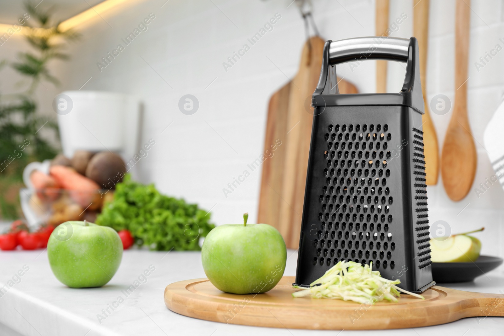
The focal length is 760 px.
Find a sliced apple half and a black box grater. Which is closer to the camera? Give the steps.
Sliced apple half: at (455, 249), depth ≈ 92.7 cm
Black box grater: at (366, 172), depth ≈ 79.8 cm
Depths: 79.8 < 92.7
Closer to the camera: black box grater
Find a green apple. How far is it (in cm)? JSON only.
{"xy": [244, 258], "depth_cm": 75.8}
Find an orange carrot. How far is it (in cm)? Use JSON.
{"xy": [77, 186], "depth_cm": 143.8}
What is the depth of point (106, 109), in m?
1.58
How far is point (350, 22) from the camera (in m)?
1.17
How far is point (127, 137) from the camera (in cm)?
161.7
